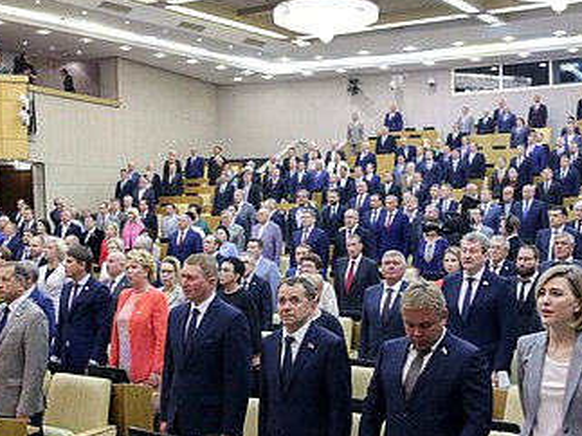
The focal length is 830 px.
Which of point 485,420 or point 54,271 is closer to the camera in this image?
point 485,420

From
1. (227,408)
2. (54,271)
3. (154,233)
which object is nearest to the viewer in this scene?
(227,408)

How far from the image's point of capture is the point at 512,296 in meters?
5.12

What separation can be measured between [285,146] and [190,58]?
4144mm

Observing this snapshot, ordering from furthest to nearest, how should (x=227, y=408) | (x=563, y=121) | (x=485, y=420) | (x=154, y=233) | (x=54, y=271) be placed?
(x=563, y=121) → (x=154, y=233) → (x=54, y=271) → (x=227, y=408) → (x=485, y=420)

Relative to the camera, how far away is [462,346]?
300 cm

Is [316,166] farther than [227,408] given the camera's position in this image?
Yes

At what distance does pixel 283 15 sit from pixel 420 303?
1088 cm

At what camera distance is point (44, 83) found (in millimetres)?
18759

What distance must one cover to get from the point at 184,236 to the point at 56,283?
355 centimetres

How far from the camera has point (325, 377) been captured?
11.1 ft

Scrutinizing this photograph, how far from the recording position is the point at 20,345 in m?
4.35

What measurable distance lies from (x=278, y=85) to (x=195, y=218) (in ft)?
35.3

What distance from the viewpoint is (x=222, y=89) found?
22421mm

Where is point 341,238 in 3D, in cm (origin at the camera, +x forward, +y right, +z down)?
(1046, 63, 26)

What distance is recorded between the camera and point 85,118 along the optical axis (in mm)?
17430

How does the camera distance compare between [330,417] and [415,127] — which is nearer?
[330,417]

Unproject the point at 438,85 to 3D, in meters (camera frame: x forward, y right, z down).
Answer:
(20.16, 3.48, -3.11)

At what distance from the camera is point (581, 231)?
889cm

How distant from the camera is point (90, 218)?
1252 cm

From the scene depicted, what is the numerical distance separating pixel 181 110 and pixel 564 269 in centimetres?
1841

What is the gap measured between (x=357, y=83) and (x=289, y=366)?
1809 centimetres

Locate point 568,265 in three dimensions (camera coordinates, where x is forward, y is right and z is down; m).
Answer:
(2.89, 0.95, 0.17)
